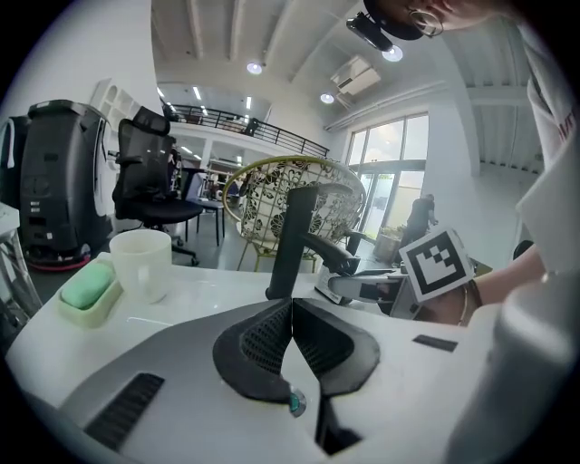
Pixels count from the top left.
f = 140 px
the spot at pixel (322,108) distance to camera ... 4.67 m.
the spot at pixel (234,299) depth from viewpoint ... 0.19 m.
the spot at pixel (410,266) camera range ... 0.12 m.
true distance the spot at pixel (322,108) to the spot at pixel (294,158) ... 6.95 m.
Euclidean the spot at pixel (234,299)–the spot at pixel (274,140) ... 6.06 m.
the spot at pixel (223,247) depth ... 1.36 m.
estimated depth of the spot at pixel (294,158) ... 0.28 m.
